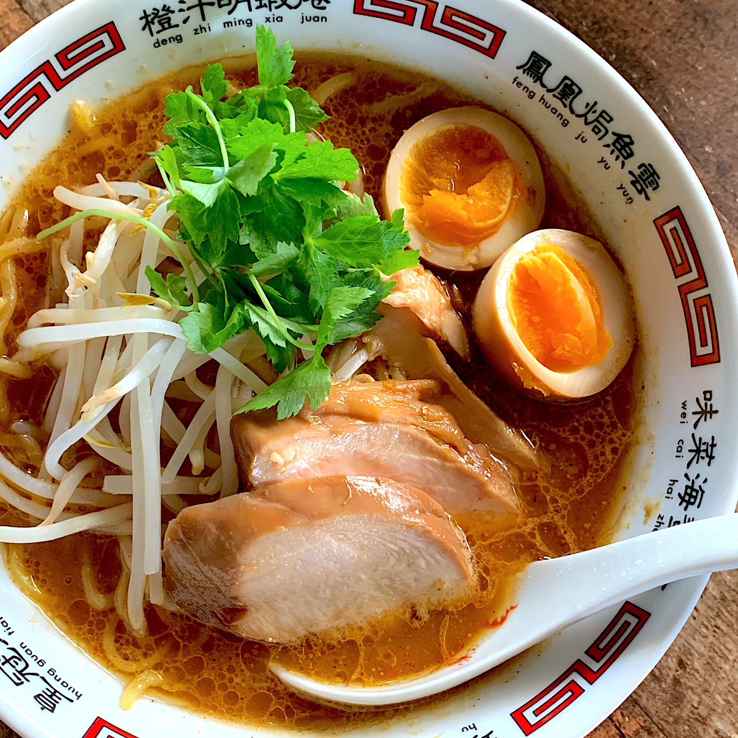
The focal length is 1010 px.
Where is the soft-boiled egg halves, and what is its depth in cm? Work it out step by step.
Pixel: (555, 314)
Edges: (522, 237), (587, 395)
Size in pixels = √((587 - 522)² + (395 - 237)²) = 171 px
True size ≈ 4.7 cm
Depth = focal length × true size / size in pixels = 1010 × 4.7 / 171 = 27.8 cm
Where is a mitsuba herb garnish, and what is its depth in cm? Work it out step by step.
Pixel: (273, 226)
Edges: (217, 64), (320, 401)
Size in pixels = √((320 - 217)² + (401 - 64)²) = 352 px
True size ≈ 8.7 cm
Depth = focal length × true size / size in pixels = 1010 × 8.7 / 352 = 25.0 cm
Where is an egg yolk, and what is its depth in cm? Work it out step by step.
Pixel: (557, 311)
Edges: (529, 251), (582, 365)
Size in pixels = √((582 - 529)² + (365 - 251)²) = 126 px
True size ≈ 3.4 cm
Depth = focal length × true size / size in pixels = 1010 × 3.4 / 126 = 27.3 cm
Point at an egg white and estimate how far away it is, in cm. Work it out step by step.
Pixel: (513, 345)
Edges: (482, 351), (625, 288)
Size in pixels = √((625 - 482)² + (351 - 288)²) = 156 px
True size ≈ 4.3 cm
Depth = focal length × true size / size in pixels = 1010 × 4.3 / 156 = 27.8 cm
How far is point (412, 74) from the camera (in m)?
0.29
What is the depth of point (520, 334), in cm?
27.5
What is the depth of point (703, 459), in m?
0.27
